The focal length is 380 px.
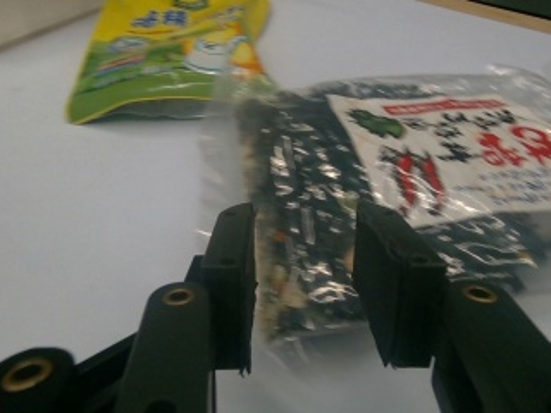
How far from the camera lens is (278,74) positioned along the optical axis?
0.29 meters

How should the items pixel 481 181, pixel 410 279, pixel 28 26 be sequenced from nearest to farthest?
pixel 410 279 → pixel 481 181 → pixel 28 26

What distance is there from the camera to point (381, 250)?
82mm

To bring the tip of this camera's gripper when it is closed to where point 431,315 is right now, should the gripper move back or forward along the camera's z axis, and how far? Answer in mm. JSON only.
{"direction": "back", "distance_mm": 39}

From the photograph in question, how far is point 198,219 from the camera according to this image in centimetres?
20.0

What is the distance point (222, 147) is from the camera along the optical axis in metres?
0.24

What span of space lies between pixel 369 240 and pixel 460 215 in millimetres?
97

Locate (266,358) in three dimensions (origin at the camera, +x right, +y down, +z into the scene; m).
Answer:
(-0.004, 0.063, 0.155)

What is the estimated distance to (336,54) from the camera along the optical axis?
31.6 cm

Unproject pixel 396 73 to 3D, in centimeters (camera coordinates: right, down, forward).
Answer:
(9.7, -10.7, 29.8)

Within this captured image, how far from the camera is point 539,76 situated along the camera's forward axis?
27.7 cm

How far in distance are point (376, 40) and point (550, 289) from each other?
24.8 cm

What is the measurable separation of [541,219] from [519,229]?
14 millimetres

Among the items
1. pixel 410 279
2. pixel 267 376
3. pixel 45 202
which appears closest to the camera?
pixel 410 279

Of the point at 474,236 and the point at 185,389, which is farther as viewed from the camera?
the point at 474,236

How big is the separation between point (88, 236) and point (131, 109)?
95 millimetres

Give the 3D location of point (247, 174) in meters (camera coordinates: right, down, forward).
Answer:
(-0.015, -0.017, 0.196)

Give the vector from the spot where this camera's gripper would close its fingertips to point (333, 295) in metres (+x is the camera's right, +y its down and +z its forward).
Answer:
(0.014, 0.028, 0.034)

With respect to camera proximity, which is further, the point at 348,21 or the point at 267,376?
the point at 348,21

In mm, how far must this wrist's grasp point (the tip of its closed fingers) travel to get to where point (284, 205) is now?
61

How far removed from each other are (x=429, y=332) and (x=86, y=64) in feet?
0.95

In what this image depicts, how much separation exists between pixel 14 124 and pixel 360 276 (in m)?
0.26

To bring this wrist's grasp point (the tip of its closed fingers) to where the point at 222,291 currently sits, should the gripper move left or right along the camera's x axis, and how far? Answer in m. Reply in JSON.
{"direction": "left", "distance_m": 0.018}

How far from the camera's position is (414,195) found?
6.74 inches

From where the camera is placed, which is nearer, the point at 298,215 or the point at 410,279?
the point at 410,279

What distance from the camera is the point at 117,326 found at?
0.530ft

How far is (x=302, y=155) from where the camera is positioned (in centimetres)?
18.8
